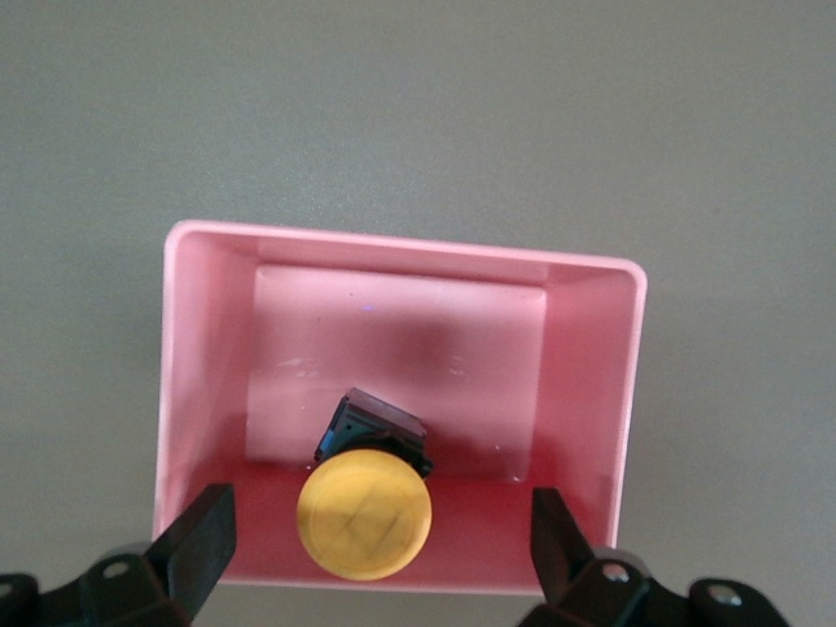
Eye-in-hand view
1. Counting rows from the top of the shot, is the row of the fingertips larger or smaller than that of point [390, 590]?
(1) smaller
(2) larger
(1) smaller
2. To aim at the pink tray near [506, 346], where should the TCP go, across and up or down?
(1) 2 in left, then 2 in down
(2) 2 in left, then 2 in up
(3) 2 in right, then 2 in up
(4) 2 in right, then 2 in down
(3) 2 in right, then 2 in up
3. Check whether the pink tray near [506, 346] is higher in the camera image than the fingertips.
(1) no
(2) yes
(2) yes
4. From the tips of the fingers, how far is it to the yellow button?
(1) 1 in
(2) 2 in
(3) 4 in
(1) 1 in
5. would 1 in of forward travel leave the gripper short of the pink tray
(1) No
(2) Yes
(2) Yes
